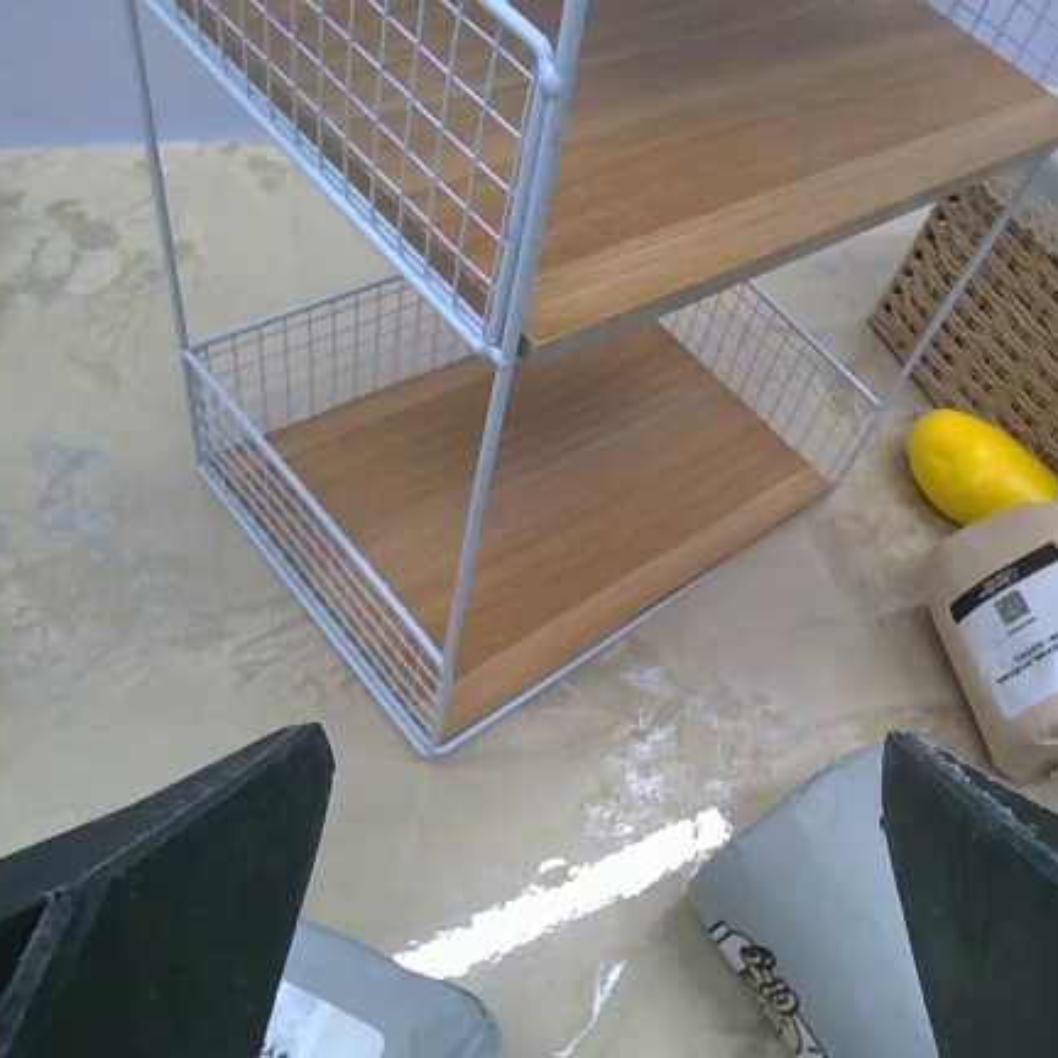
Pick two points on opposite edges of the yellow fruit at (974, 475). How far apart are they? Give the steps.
Real span: about 6.0 cm
Opposite edges: (944, 514), (1007, 435)
Span in pixels = sqrt((1007 - 944)^2 + (514 - 435)^2) = 101 px
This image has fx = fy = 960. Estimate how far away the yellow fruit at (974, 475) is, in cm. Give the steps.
Distance = focal length * real span / span in pixels = 960 * 6.0 / 101 = 57.0 cm
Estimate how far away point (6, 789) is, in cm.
37.2
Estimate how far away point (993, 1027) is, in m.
0.103
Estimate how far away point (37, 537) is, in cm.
43.3
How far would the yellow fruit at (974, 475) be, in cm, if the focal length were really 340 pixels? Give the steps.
Distance = focal length * real span / span in pixels = 340 * 6.0 / 101 = 20.2 cm
